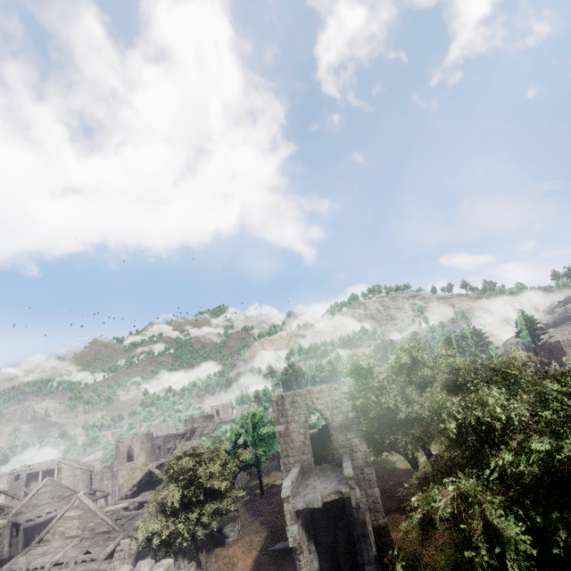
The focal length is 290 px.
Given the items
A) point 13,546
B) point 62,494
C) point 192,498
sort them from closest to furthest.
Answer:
1. point 192,498
2. point 13,546
3. point 62,494

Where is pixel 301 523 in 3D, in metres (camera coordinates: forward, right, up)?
(14.53, 0.79, -12.10)

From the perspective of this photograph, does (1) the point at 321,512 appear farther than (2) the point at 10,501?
No

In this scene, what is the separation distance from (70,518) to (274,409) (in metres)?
20.6

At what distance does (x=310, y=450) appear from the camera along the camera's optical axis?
1983 cm

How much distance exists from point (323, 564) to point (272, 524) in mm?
6437

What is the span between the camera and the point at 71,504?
80.2 feet

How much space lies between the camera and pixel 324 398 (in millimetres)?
20750

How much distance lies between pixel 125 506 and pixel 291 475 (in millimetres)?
25433

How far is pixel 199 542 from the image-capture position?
23281 mm

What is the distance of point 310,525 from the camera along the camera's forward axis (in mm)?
16578

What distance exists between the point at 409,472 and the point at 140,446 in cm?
4852

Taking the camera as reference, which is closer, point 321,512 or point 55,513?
point 321,512

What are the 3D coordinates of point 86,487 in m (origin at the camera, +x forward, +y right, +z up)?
(56.25, -39.29, -39.81)

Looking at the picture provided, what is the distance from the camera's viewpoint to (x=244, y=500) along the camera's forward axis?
96.6ft

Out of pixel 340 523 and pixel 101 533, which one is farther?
pixel 101 533

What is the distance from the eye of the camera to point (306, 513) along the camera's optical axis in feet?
55.0

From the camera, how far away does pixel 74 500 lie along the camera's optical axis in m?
24.5

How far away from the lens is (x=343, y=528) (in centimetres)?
1709

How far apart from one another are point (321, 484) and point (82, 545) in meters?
21.5

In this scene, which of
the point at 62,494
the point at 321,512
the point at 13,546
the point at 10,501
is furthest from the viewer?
the point at 10,501

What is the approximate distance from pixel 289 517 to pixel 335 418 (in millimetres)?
7441

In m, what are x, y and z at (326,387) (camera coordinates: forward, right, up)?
(20.98, 3.05, -7.51)
